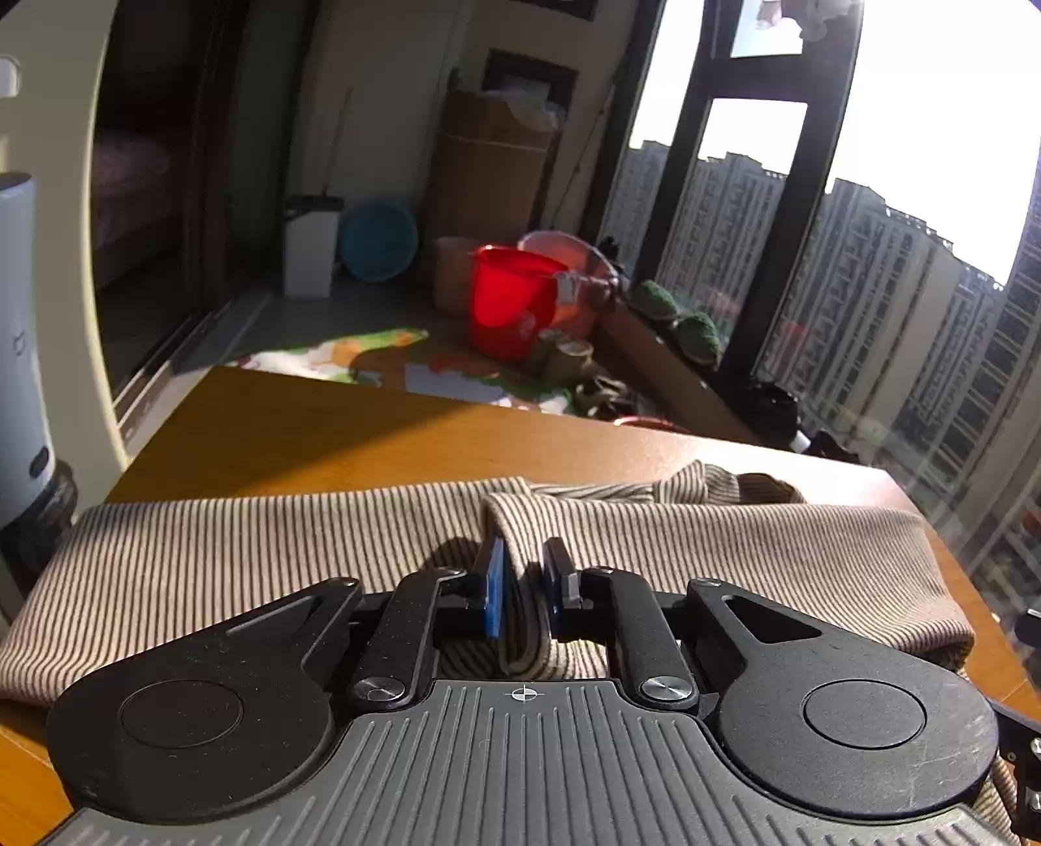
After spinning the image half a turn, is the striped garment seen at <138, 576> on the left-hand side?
No.

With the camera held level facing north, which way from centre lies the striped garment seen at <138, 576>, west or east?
West.

